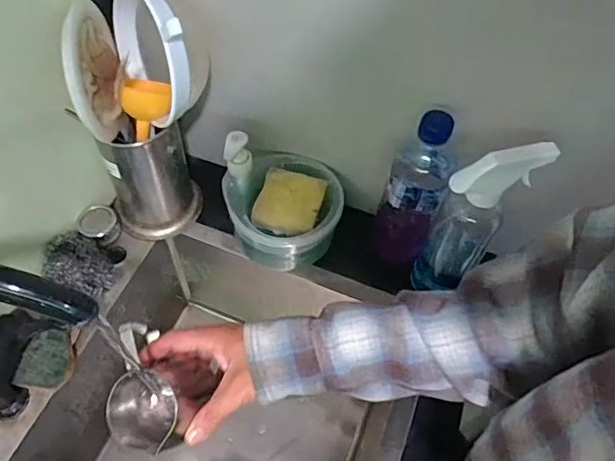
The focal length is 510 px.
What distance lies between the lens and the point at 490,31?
0.461m

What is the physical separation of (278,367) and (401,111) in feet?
1.038

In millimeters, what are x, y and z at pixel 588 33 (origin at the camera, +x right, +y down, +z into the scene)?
(229, -161, 436)

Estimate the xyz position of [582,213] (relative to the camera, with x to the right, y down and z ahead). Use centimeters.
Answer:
(21.2, -1.3, 41.3)

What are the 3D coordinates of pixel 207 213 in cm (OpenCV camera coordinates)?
(-14.9, -2.5, 75.3)

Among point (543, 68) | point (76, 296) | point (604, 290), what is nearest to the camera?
point (76, 296)

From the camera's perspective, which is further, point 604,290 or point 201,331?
point 201,331

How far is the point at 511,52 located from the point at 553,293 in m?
0.220

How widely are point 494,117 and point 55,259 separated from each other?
515mm

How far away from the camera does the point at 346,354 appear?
0.432 m

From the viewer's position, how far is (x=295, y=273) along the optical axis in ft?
2.138

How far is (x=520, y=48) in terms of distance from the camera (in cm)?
46.8

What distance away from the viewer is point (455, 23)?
46.3cm

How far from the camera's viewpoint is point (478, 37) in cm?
47.0

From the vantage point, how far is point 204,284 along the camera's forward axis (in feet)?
2.579

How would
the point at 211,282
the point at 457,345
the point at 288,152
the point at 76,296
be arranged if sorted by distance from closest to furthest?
the point at 76,296
the point at 457,345
the point at 288,152
the point at 211,282

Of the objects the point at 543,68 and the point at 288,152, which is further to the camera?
the point at 288,152

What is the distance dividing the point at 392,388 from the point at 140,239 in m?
0.387

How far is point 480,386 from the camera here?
43.2cm

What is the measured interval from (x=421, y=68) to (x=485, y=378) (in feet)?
0.980

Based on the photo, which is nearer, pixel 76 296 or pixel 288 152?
pixel 76 296

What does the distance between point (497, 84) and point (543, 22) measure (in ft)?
0.254

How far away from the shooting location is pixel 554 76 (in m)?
0.483
